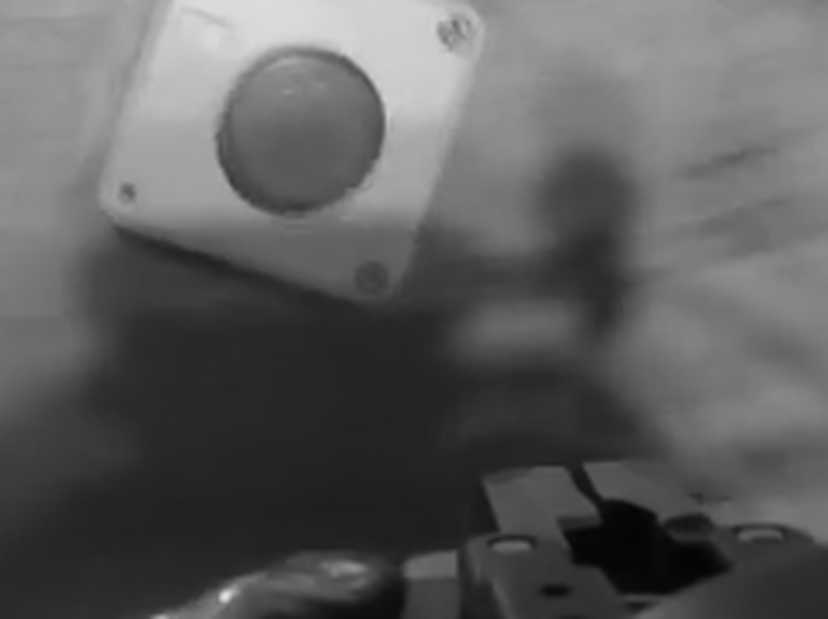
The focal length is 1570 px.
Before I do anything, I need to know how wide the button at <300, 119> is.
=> 3.5 cm
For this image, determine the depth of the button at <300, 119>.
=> 33.1 cm
